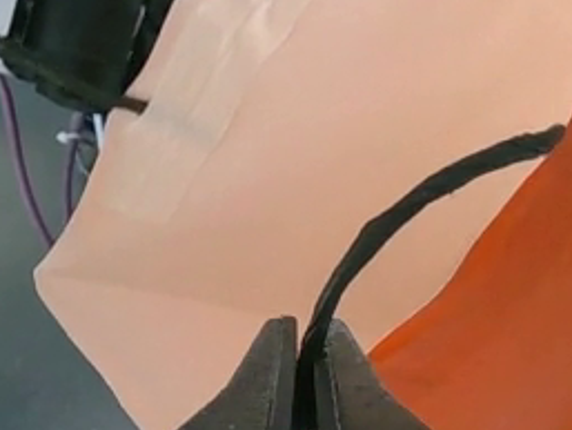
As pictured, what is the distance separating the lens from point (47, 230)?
690 mm

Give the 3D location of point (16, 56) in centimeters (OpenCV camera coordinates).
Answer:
(-15.4, -9.0, 50.4)

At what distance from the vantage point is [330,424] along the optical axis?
0.097 meters

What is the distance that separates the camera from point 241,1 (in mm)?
293

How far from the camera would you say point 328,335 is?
132 mm

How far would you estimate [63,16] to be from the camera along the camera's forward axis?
51.6 centimetres

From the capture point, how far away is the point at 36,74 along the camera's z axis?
0.521 m

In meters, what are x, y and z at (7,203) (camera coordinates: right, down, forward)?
(-0.229, -0.009, 0.724)

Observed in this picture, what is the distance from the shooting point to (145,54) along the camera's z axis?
0.558 meters

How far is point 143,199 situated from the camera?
0.970 ft

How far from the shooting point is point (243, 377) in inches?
4.47

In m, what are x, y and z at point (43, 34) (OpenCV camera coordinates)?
(-0.142, -0.105, 0.515)
